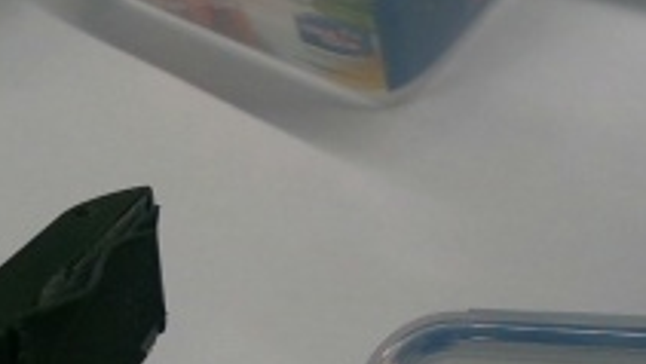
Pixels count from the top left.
closer to camera (pixel x=172, y=148 vs pixel x=485, y=319) - Pixel x=485, y=319
pixel x=194, y=163 distance from viewpoint - 25.2cm
sensor-to-pixel x=225, y=203 distance - 23.7cm
depth at pixel x=329, y=117 - 25.0cm
measured distance pixel x=194, y=163 to pixel x=491, y=338 - 15.0cm
camera depth of pixel x=111, y=19 - 32.0cm
d(pixel x=172, y=148, pixel x=329, y=117) - 6.1cm
pixel x=491, y=338 observed depth - 13.1cm
